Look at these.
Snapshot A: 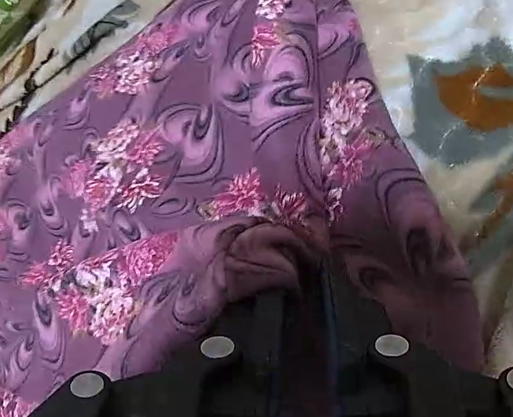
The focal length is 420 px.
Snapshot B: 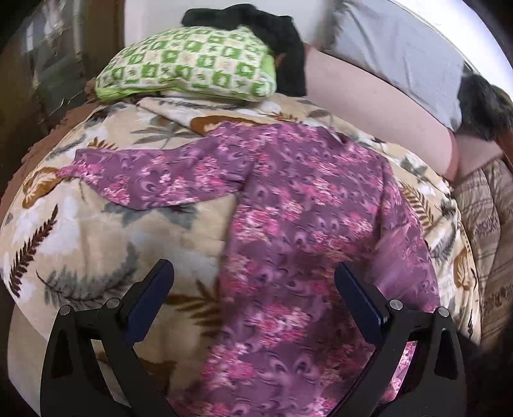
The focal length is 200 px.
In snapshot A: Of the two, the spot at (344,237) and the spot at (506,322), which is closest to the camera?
the spot at (506,322)
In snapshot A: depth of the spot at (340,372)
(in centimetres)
7.6 centimetres
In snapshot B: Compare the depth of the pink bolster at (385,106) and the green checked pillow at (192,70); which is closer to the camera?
the green checked pillow
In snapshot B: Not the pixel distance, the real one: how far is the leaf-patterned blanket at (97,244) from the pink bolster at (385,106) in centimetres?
75.0 centimetres
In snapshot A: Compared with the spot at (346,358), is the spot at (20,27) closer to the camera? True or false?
false
